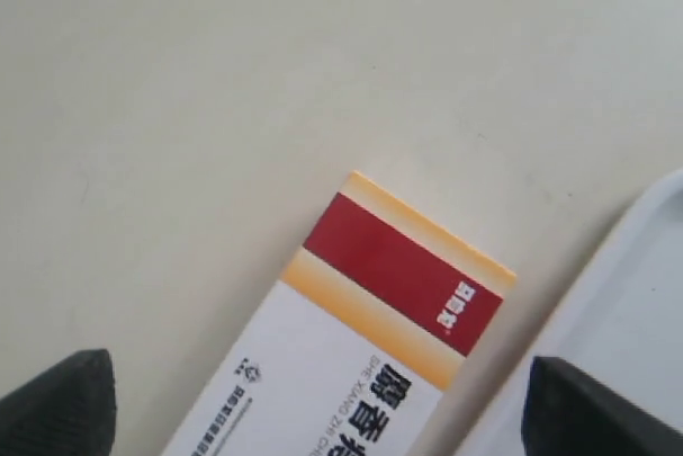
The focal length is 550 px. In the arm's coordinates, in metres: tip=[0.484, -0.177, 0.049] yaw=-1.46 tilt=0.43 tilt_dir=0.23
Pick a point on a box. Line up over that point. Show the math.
Box: pixel (294, 439)
Spot straight below the gripper: (334, 364)
Gap right in the image ≈ -0.011 m
Gap up in the image ≈ -0.021 m
Image right, in the arm's axes = (cos(yaw), sin(yaw)) = (cos(-1.46), sin(-1.46)) = (0.111, -0.994)
Image up, in the arm's axes = (-sin(yaw), cos(yaw)) = (0.994, 0.111)
Move = gap right × image right + gap up × image up = -0.011 × (0.111, -0.994) + (-0.021) × (0.994, 0.111) = (-0.022, 0.009) m
New position = tip + move = (0.484, -0.177) + (-0.022, 0.009) = (0.462, -0.168) m
Length of the move = √((-0.022)² + 0.009²) = 0.024 m
Lined up before the move (within 0.02 m)? 0.024 ≥ 0.02, so no
